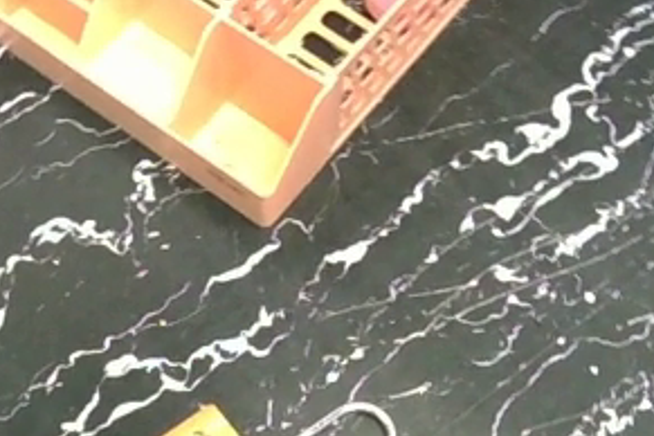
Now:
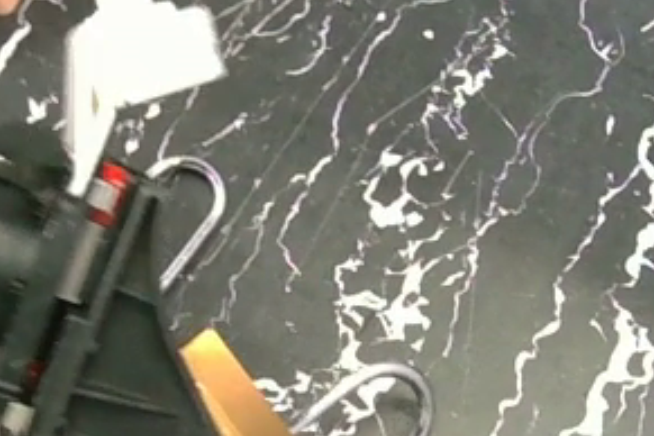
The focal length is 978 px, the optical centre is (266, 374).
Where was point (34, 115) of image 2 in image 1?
[262, 322]
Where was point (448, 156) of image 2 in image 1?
out of view
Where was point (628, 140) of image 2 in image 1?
out of view
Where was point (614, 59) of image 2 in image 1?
out of view
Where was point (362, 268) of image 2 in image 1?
out of view
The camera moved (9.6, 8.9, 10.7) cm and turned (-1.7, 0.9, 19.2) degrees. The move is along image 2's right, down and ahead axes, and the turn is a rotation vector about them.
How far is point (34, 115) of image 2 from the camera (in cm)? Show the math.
Same point in image 1: (262, 322)
Lens distortion: small
Corrected for the turn = (262, 322) rotated by (1.7, -0.9, -19.2) degrees = (225, 300)
Parallax in x = 225 - 34 = 191 px
Pixels from centre = 225 - 266 = -41 px
Depth = (focal length * move right - pixels from centre * move ahead) / parallax = (978 * 9.6 - (-41) * 10.7) / 191 = (9388.8 - (-438.7)) / 191 = 9827.5 / 191 = 51.5 cm
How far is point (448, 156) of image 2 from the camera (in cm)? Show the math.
Same point in image 1: out of view, so can't triangulate
Depth by eye ≈ 48.0 cm
